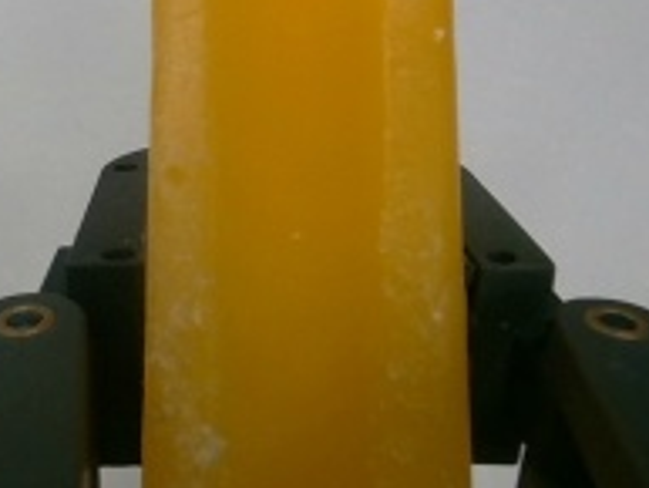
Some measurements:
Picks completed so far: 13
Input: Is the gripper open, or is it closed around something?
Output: Closed around something
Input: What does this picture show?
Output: A long, slightly translucent yellow-orange block stands between the dark jaws of a gripper, against a plain pale grey background.
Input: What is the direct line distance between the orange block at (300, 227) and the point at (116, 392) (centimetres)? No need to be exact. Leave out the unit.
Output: 3
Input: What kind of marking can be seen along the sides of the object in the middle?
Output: Whitish, cloudy speckles
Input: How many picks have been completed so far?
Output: So far, 13 picks have been completed.
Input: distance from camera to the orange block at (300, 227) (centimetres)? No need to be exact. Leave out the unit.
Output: 7
